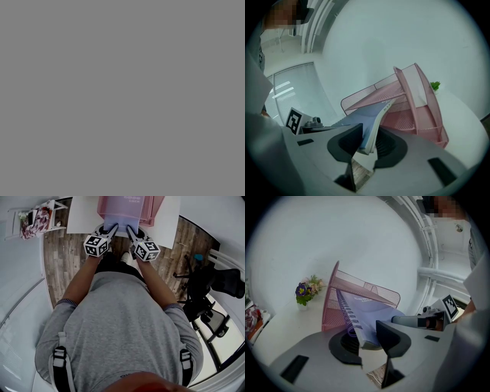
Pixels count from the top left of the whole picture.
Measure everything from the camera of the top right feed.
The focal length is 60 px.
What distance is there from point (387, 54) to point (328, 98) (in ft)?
4.693

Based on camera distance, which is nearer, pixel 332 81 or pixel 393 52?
pixel 393 52

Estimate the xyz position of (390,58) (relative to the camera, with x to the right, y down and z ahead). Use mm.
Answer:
(213, -365, 460)

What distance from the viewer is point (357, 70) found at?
702mm

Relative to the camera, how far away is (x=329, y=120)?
1.108 meters

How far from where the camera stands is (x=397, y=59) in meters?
0.439

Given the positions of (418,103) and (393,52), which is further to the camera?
(393,52)

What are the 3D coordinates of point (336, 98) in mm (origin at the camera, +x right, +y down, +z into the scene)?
(-676, 31, 1139)

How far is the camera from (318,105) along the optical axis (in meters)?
1.026

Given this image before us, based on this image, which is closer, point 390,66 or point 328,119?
point 390,66

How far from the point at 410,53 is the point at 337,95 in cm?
127.2

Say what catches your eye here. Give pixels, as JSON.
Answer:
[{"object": "notebook", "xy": [367, 120]}]

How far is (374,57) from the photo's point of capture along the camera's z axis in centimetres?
54.2

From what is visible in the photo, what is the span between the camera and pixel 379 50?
1.572 ft

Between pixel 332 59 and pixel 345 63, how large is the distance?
1.569 ft

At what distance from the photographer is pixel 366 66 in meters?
0.629

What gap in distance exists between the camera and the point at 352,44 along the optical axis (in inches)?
24.13

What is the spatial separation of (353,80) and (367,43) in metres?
0.491
